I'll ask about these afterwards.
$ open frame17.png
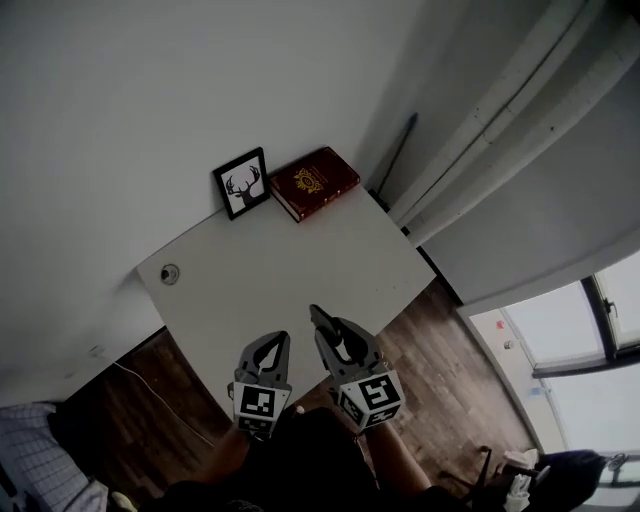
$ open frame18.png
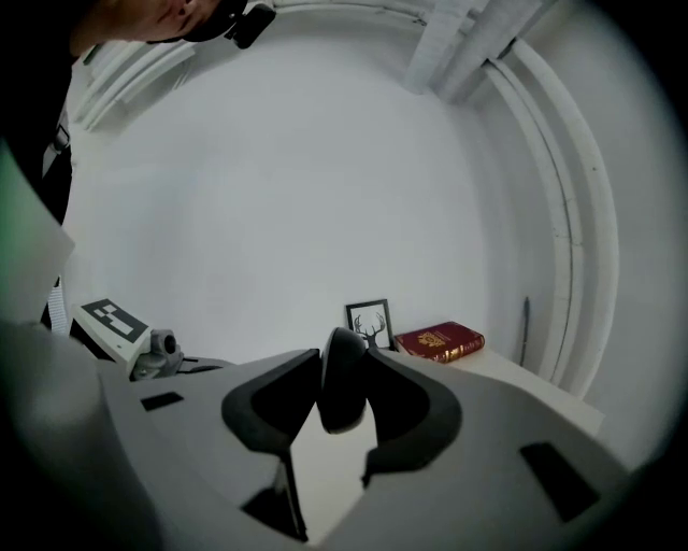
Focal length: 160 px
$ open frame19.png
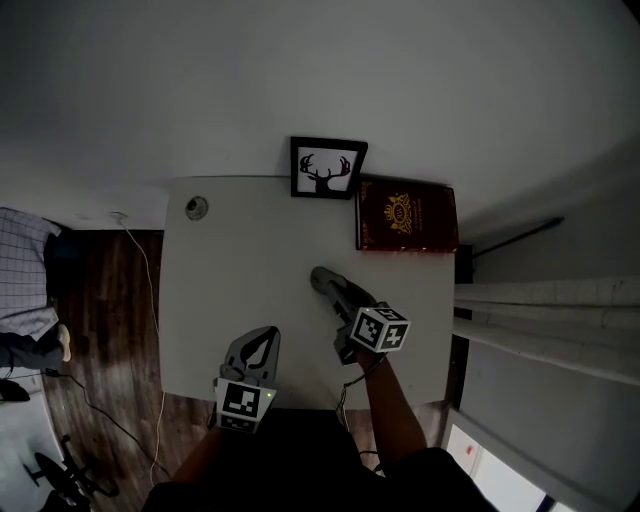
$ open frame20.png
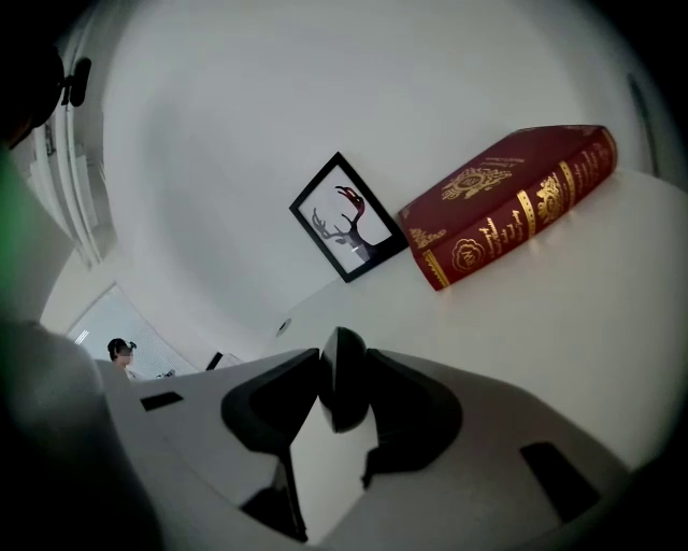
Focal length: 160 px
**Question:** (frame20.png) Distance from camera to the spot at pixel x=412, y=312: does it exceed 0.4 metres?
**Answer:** nope

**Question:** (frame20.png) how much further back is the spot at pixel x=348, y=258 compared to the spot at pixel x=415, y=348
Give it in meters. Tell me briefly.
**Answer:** Approximately 0.187 metres.

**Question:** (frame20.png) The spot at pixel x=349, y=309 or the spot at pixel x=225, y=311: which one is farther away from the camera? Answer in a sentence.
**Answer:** It's the spot at pixel x=225, y=311.

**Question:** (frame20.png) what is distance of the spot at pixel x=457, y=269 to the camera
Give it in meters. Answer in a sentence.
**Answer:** The spot at pixel x=457, y=269 sits about 0.128 metres away.

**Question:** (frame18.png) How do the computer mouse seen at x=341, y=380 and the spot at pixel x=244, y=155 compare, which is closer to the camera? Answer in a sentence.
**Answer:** The closer one is the computer mouse seen at x=341, y=380.

